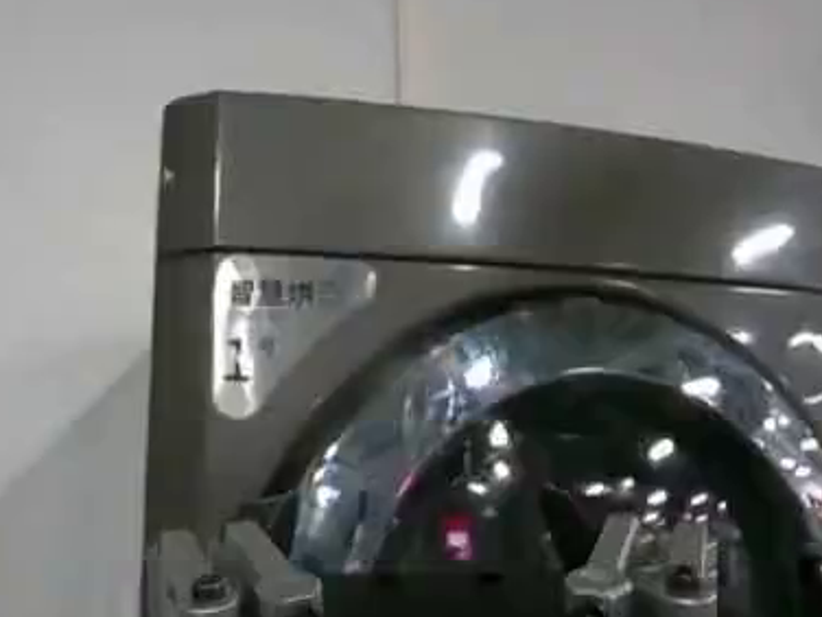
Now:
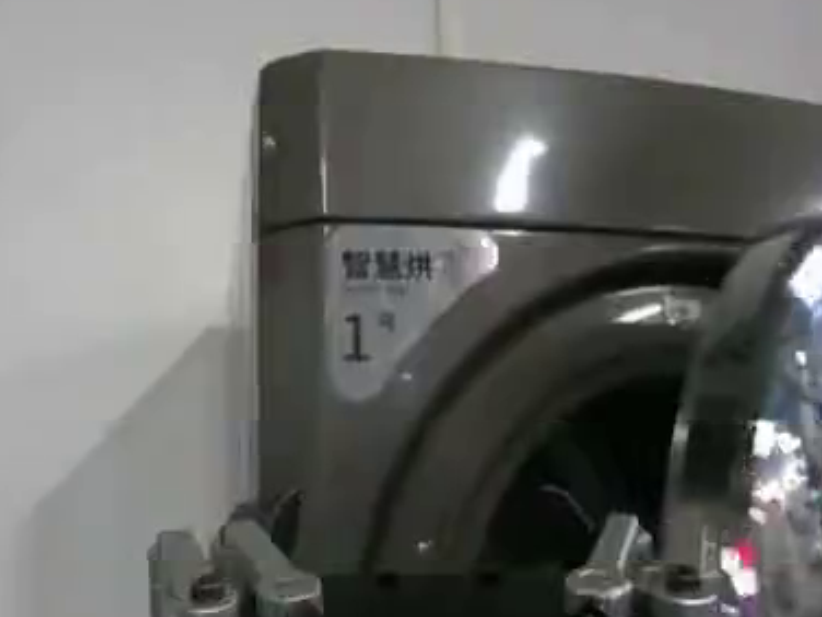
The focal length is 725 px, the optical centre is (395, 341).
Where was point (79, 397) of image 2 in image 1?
[29, 401]
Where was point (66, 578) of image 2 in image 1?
[10, 577]
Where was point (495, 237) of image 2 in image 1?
[376, 267]
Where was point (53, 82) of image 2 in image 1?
[13, 94]
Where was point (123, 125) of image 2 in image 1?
[80, 138]
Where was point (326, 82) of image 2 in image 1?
[223, 121]
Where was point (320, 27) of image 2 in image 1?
[278, 45]
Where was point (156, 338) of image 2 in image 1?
[106, 345]
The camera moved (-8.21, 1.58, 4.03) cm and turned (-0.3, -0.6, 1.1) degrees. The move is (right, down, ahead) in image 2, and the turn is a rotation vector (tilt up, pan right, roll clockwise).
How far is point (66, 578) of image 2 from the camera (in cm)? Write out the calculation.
Same point in image 1: (10, 577)
Lens distortion: small
Without the rotation = (10, 577) rotated by (0.3, 0.6, -1.1) degrees = (25, 579)
Disparity in x = 25 - 66 = -41 px
Pixels from centre = 25 - 395 = -370 px
Depth = (focal length * move right - pixels from centre * move ahead) / disparity = (725 * (-8.21) - (-370) * 4.03) / (-41) = (-5952.25 - (-1491.1)) / (-41) = -4461.15 / (-41) = 108.8 cm
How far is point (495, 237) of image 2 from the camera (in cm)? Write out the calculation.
Same point in image 1: (376, 267)
Lens distortion: small
Without the rotation = (376, 267) rotated by (0.3, 0.6, -1.1) degrees = (382, 263)
Disparity in x = 382 - 495 = -113 px
Pixels from centre = 382 - 395 = -13 px
Depth = (focal length * move right - pixels from centre * move ahead) / disparity = (725 * (-8.21) - (-13) * 4.03) / (-113) = (-5952.25 - (-52.39)) / (-113) = -5899.86 / (-113) = 52.2 cm
